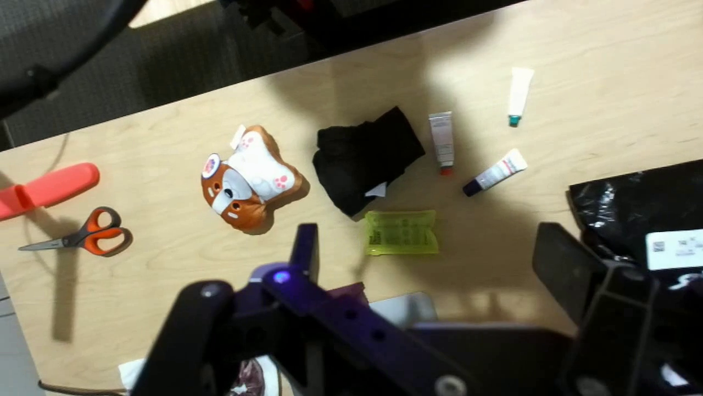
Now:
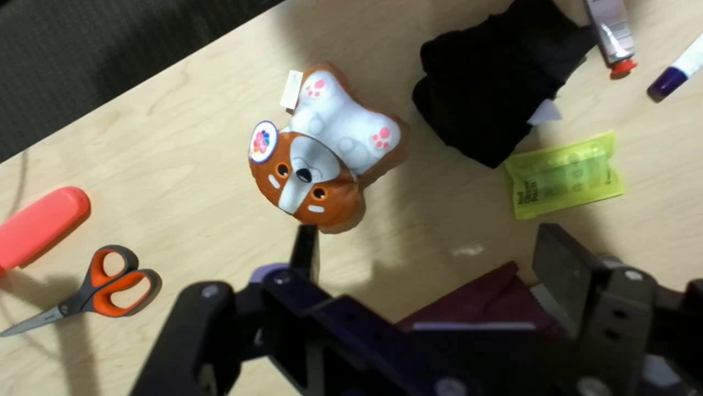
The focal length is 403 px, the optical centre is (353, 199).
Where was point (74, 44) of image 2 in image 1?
[129, 34]
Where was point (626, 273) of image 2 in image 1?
on the gripper
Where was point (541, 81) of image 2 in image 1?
[383, 169]
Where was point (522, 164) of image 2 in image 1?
[374, 218]
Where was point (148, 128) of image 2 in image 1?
[147, 137]
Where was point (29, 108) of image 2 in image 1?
[81, 77]
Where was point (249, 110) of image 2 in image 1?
[213, 142]
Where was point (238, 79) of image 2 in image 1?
[209, 121]
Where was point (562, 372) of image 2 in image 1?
on the gripper
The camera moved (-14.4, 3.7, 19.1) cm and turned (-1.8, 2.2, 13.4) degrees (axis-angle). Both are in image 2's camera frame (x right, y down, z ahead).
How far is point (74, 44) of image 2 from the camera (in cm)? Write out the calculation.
Same point in image 1: (129, 34)
Lens distortion: small
Without the rotation = (129, 34) rotated by (1.8, -2.2, -13.4) degrees = (70, 76)
Disparity in y = 76 − 44 = 32 px
Pixels from centre = 76 − 199 = -123 px
Depth = (focal length × move down − pixels from centre × move ahead) / disparity = (403 × 3.7 − (-123) × 19.1) / 32 = (1491.1 − (-2349.3)) / 32 = 3840.4 / 32 = 120.0 cm
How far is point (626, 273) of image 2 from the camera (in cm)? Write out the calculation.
Same point in image 1: it moves with the camera, so can't triangulate
Estimated depth ≈ 11.9 cm
